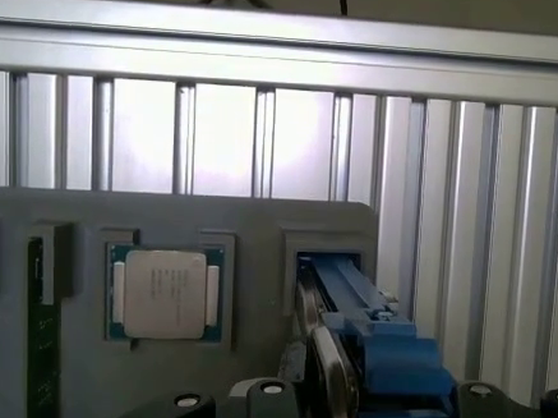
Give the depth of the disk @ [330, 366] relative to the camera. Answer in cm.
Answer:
Roughly 12 centimeters.
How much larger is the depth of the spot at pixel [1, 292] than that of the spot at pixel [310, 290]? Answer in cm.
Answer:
Roughly 5 centimeters.
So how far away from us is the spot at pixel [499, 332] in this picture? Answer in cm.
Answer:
Roughly 27 centimeters.
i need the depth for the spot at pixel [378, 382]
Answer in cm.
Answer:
Roughly 11 centimeters.
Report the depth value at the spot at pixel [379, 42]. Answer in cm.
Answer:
Roughly 25 centimeters.
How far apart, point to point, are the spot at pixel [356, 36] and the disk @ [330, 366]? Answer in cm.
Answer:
Roughly 18 centimeters.
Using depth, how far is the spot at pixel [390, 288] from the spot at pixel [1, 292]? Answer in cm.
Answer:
Roughly 19 centimeters.
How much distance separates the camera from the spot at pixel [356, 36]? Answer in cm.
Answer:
Roughly 25 centimeters.
